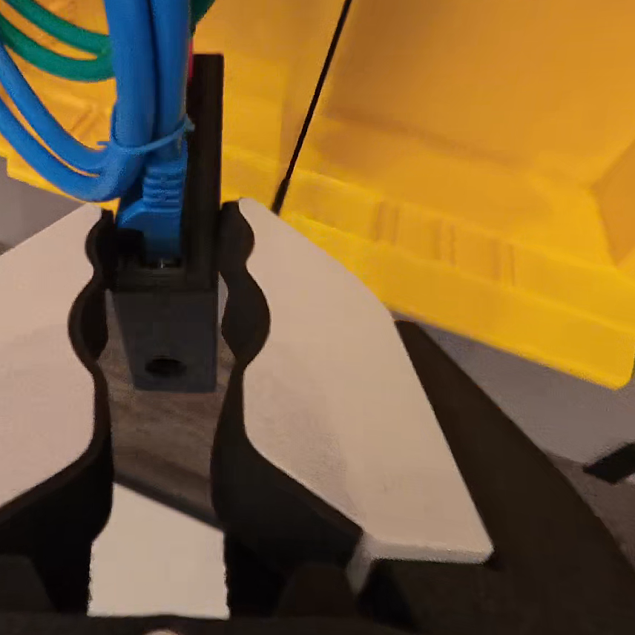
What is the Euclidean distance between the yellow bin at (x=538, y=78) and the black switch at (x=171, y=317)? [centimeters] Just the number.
20.6
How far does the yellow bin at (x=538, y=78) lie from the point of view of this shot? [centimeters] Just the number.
26.6
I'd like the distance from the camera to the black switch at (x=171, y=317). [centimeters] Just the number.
13.1
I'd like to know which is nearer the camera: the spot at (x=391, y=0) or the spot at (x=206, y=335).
spot at (x=206, y=335)
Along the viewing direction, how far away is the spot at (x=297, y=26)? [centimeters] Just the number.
25.8
